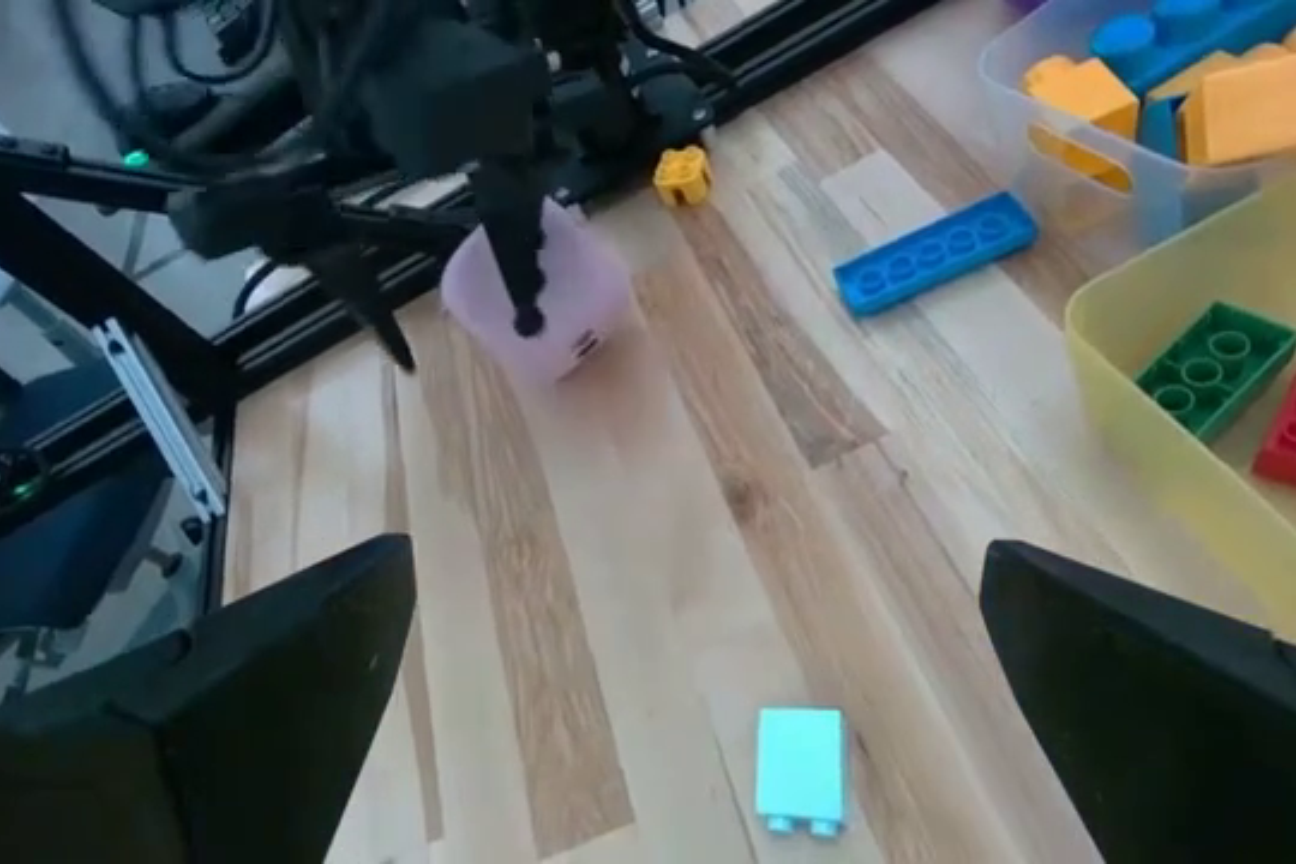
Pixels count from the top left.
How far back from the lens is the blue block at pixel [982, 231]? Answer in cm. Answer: It's 39.3 cm away.
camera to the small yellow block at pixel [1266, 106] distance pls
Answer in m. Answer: Roughly 0.268 m.
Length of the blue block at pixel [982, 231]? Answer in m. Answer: close to 0.098 m
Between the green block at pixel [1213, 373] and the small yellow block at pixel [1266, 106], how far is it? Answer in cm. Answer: The distance is about 9.7 cm.
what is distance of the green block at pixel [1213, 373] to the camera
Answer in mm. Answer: Roughly 304 mm.
